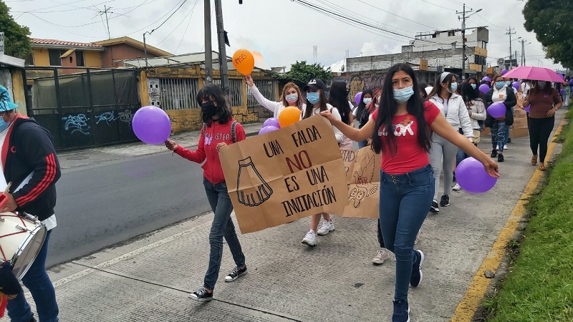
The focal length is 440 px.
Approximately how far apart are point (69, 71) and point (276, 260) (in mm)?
23384

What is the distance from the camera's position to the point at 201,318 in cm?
340

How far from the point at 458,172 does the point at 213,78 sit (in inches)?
749

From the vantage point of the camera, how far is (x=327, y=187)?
365cm

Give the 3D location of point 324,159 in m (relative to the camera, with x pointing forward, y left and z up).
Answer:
(3.62, -0.32, 0.01)

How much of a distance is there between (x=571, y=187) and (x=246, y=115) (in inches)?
777

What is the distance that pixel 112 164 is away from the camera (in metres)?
12.7

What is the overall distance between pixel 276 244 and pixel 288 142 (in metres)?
1.74

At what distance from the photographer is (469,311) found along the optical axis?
3.25 meters

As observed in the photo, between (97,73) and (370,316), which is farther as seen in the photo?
(97,73)

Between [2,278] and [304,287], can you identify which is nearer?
[2,278]

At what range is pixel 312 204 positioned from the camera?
3.67 metres

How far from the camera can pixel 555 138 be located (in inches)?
456

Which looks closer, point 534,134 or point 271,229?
point 271,229

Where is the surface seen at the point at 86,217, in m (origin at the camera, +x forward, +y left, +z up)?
(6.79, 3.09, -0.87)

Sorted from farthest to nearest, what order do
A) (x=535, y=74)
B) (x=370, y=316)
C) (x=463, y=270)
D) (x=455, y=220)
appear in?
(x=535, y=74), (x=455, y=220), (x=463, y=270), (x=370, y=316)

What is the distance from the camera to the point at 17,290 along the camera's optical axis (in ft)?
8.48

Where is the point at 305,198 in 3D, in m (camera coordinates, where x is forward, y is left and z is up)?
(3.67, -0.16, -0.31)

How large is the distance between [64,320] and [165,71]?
661 inches

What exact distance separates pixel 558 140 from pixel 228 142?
10.5 meters

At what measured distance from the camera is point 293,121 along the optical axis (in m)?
3.94

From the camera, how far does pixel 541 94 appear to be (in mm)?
7707

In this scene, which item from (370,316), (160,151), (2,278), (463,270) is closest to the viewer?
(2,278)
